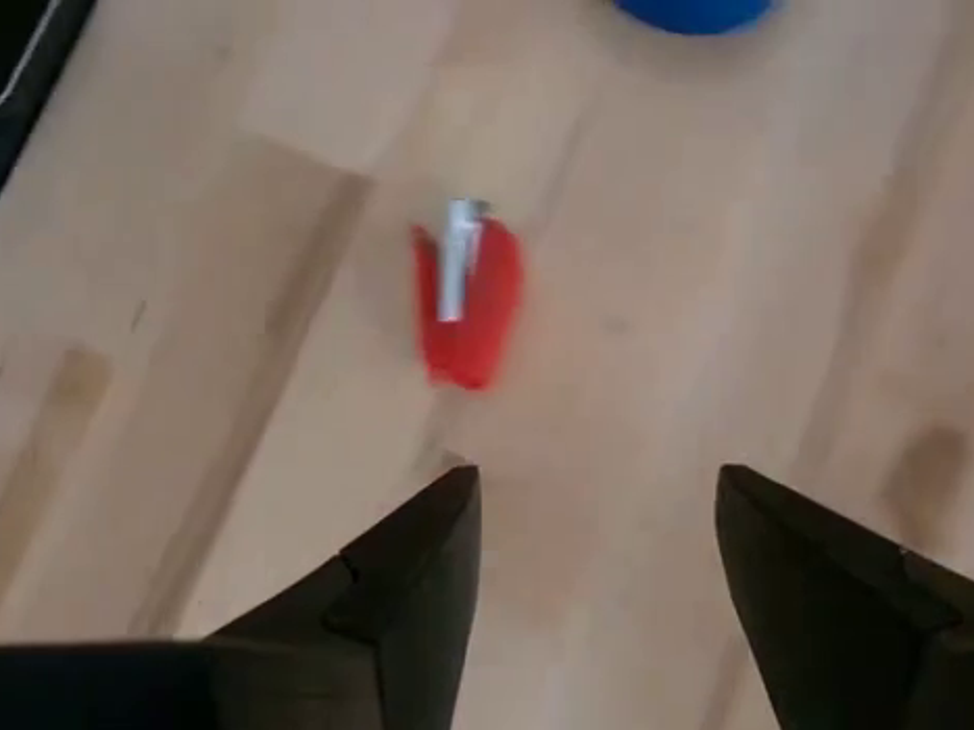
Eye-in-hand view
(1) How much lateral travel brings the tool tip in line with the red stapler at column 466, row 299 (cm)? Leave out the unit. Positive means right.
Solution: -2.9
(2) As seen by the hand camera, should the hand move up or down to line up on the red stapler at column 466, row 299?
Solution: up
(3) Along the approach axis only, how far from the fingertips to the red stapler at column 466, row 299 (cm)? Leave out the unit.
Solution: 6.4
